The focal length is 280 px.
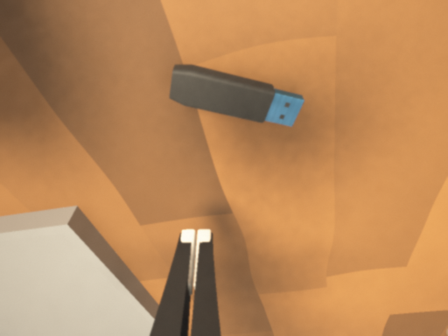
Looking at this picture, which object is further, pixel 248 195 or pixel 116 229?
pixel 116 229

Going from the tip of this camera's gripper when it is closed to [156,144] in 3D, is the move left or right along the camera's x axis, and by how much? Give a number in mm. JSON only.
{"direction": "left", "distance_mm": 20}

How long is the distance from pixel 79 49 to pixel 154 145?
46 millimetres

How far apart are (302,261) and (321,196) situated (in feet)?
0.21

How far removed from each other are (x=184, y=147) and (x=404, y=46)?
92mm

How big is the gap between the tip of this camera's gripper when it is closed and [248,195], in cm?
4.4

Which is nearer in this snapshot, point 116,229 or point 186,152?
point 186,152

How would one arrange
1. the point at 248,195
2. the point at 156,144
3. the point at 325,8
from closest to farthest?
the point at 325,8
the point at 156,144
the point at 248,195

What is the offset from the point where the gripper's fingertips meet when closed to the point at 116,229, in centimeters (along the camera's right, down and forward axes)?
(-5.4, 1.0, 5.4)

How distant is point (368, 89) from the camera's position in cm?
10.6

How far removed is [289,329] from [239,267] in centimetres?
12.6

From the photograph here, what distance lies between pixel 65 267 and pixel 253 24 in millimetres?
192

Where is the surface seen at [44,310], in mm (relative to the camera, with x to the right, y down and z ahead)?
(-153, 121, 234)

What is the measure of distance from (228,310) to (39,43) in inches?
9.07

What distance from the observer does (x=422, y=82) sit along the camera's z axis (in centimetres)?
10.4

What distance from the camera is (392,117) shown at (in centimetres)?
11.4

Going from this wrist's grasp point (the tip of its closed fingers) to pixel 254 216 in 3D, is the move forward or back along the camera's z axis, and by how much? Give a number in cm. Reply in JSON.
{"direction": "forward", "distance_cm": 4.6}

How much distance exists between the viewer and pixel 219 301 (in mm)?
228

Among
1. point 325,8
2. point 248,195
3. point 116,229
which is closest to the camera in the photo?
point 325,8

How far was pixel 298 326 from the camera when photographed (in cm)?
26.3

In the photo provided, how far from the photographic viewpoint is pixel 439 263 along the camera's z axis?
0.19 m

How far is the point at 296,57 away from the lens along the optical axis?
9.8 cm

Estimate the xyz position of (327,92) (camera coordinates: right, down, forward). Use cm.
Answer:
(4.0, -2.9, 10.7)

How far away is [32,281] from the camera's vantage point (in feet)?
0.66

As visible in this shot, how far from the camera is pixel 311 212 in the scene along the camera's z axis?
153mm

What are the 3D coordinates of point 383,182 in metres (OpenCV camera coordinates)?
(0.080, 0.007, 0.138)
